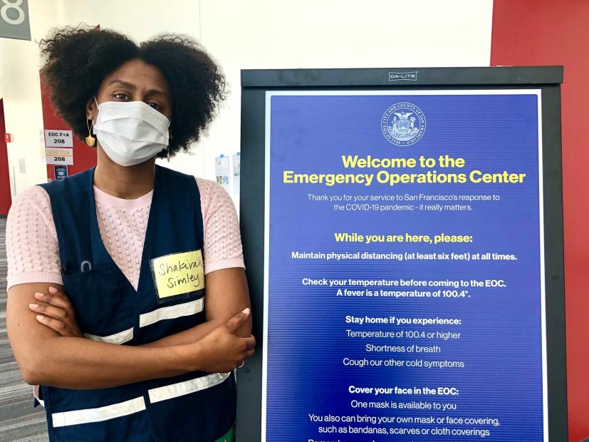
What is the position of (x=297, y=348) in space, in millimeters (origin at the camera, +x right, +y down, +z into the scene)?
(8, 305, 999)

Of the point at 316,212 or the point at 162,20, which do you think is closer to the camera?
the point at 316,212

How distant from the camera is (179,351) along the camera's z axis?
921 mm

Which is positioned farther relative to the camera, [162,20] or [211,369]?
[162,20]

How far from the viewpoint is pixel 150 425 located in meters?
0.98

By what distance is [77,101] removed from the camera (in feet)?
4.04

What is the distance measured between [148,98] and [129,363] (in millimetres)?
667

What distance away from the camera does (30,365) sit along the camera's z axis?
87 centimetres

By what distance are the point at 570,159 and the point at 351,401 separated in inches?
58.5

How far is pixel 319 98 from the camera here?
1.03m

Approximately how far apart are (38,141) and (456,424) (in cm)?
918

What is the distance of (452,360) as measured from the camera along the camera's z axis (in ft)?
3.19

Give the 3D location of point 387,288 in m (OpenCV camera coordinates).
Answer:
(0.22, 0.16, 0.99)

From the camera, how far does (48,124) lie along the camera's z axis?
656cm

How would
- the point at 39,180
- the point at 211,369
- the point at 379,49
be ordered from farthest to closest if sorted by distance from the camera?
the point at 39,180 > the point at 379,49 > the point at 211,369

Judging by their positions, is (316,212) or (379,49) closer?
(316,212)

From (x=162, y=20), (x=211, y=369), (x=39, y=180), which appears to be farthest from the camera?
(x=39, y=180)

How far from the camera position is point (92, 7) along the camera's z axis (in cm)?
502

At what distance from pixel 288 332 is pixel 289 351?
4cm

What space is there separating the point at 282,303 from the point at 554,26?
5.52ft

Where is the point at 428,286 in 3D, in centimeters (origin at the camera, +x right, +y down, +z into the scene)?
(32, 16, 99)

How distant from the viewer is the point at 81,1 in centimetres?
540

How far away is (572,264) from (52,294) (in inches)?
77.3
